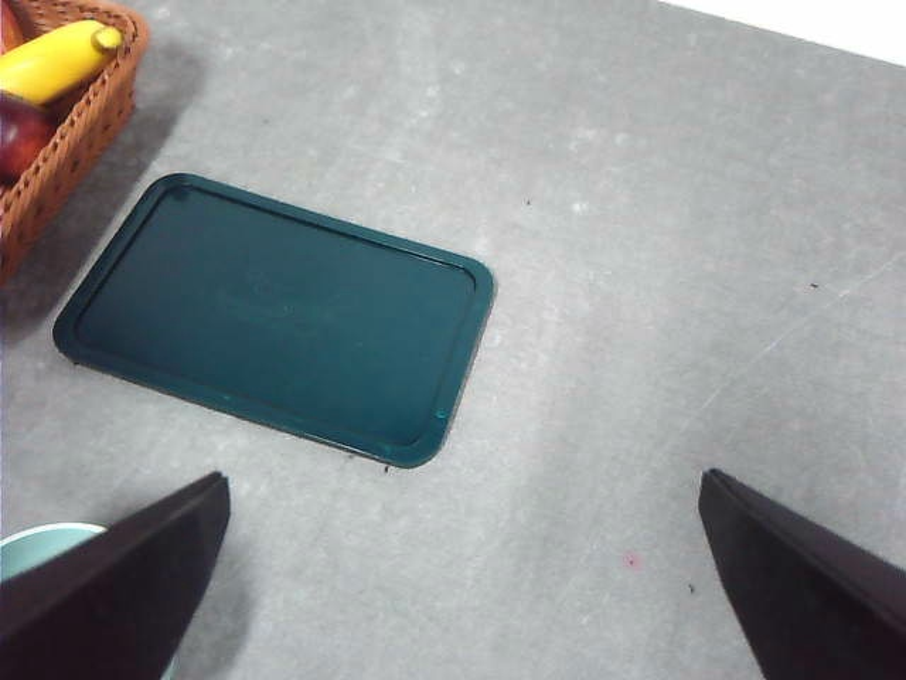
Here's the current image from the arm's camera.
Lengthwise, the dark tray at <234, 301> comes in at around 27 cm.
